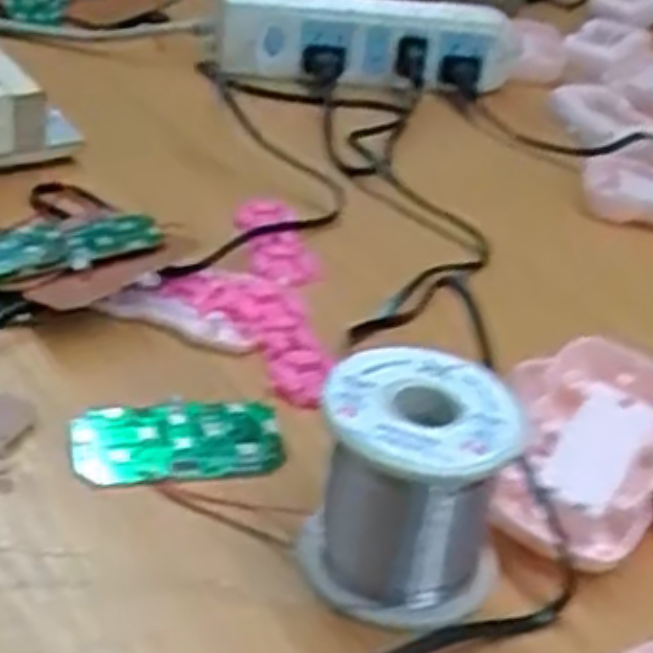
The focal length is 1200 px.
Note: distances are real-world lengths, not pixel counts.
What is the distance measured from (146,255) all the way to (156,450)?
117 mm

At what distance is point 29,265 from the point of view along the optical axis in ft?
1.707

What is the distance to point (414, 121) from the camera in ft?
2.436

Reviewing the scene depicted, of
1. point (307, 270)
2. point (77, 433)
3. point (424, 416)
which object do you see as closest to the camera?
point (424, 416)

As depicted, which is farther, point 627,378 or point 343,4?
point 343,4

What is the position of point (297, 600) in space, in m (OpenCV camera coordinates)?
(-0.009, 0.086, 0.388)

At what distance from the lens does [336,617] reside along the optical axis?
0.379 metres

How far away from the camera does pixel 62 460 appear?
0.434 metres

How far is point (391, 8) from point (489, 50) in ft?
0.239

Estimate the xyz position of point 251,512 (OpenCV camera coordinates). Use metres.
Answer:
(-0.025, 0.063, 0.420)

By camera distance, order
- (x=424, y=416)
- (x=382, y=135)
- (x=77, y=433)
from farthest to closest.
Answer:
(x=382, y=135)
(x=77, y=433)
(x=424, y=416)

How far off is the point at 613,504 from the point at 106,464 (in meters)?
0.177

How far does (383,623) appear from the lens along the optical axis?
0.377 m

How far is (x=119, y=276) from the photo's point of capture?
0.508 meters

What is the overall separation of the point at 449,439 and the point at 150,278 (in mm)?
192

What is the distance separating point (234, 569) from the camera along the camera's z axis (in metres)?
0.397

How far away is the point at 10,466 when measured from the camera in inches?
16.73

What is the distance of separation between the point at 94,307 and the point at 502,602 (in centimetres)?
21.6

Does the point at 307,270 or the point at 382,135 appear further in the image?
the point at 382,135

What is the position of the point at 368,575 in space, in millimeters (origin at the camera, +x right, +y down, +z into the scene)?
(14, 79, 391)

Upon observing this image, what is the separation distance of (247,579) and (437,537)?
0.065 m

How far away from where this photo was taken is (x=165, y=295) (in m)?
0.525

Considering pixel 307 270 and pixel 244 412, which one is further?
pixel 307 270
